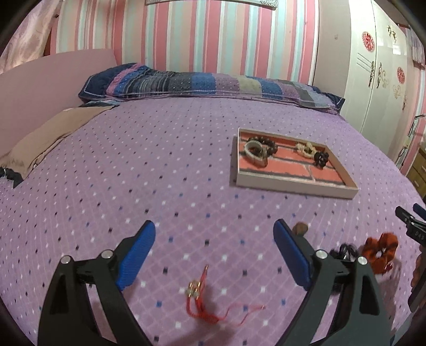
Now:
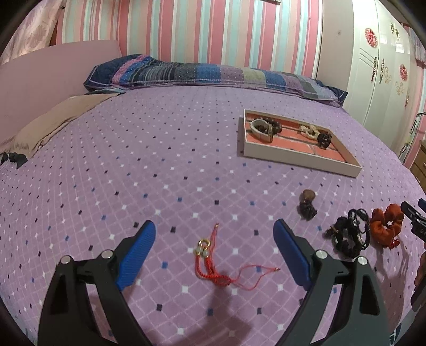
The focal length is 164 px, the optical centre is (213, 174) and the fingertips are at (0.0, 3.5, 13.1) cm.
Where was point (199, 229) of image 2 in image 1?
[190, 270]
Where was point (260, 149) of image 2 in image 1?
[253, 177]
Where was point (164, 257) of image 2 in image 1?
[159, 297]
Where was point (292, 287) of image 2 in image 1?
[276, 322]
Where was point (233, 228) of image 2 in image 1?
[222, 269]
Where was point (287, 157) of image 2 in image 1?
[281, 185]
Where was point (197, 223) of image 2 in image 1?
[187, 264]
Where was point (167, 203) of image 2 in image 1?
[159, 243]
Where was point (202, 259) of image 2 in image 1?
[193, 299]
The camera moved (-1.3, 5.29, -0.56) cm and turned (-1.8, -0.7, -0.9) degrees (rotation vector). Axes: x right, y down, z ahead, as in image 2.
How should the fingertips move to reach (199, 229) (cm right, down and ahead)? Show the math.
In image 1: (190, 270)
Lens distortion: too large to triangulate
Depth ≈ 20.3 cm
Right of the camera ≈ -1.8 cm
Down from the camera ≈ 7.0 cm
From the fingertips = (right, down, depth) - fingertips = (-1.8, 7.0, 20.3) - (0.0, 3.5, 13.1) = (-1.8, 3.5, 7.2) cm
If I closed now, would that point be between the fingertips? no
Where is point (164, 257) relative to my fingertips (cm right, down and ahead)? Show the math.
In image 1: (159, 297)
Lens distortion: too large to triangulate
Depth ≈ 16.8 cm
Right of the camera ≈ -5.6 cm
Down from the camera ≈ 9.6 cm
From the fingertips = (right, down, depth) - fingertips = (-5.6, 9.6, 16.8) - (0.0, 3.5, 13.1) = (-5.6, 6.1, 3.7) cm
If I closed now, would that point be between the fingertips? no
